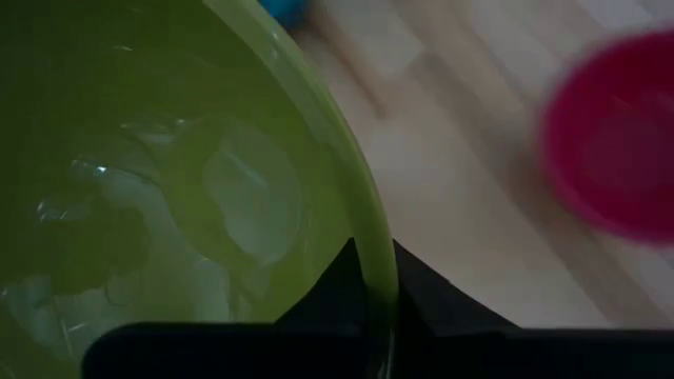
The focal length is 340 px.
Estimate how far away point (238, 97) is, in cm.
12.5
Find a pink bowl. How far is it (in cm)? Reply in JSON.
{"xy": [607, 137], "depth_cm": 22.1}
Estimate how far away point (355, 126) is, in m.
0.284
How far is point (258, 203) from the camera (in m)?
0.137
